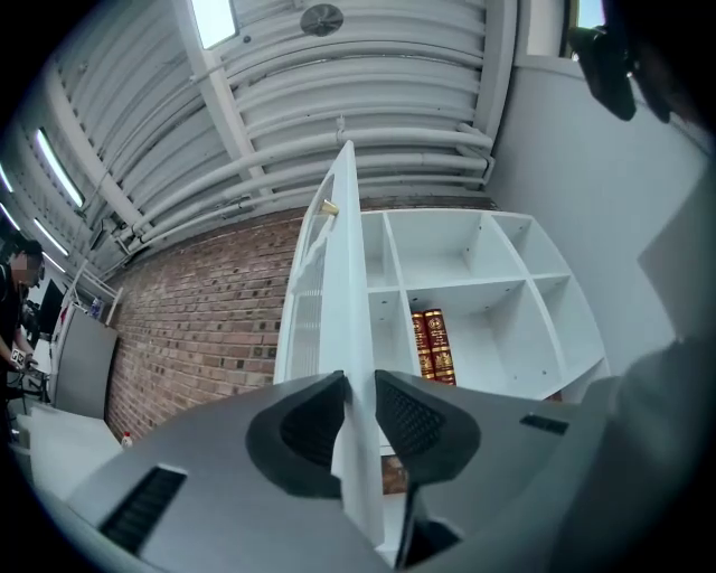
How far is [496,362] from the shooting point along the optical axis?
487 millimetres

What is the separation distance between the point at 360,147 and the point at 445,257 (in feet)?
3.668

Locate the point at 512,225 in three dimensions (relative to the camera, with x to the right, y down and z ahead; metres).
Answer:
(0.673, -0.274, 0.566)

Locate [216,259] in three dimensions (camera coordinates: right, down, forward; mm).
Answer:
(-1036, -209, 1004)

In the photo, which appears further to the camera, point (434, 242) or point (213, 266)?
point (213, 266)

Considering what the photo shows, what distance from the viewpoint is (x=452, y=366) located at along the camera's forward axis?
1.170ft

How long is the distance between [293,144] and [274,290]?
86.0 cm

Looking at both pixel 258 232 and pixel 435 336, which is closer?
pixel 435 336

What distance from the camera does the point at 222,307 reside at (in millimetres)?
784

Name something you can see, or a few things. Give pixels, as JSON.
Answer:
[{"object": "white cabinet door", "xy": [337, 303]}]

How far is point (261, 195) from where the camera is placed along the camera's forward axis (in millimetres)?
1084

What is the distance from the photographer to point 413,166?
91.6 cm

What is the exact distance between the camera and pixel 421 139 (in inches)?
30.03

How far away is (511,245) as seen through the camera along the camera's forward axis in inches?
17.67

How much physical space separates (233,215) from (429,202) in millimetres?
1602

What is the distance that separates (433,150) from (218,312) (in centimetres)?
193.1

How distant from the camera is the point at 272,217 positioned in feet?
3.859

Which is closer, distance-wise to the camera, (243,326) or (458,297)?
(458,297)
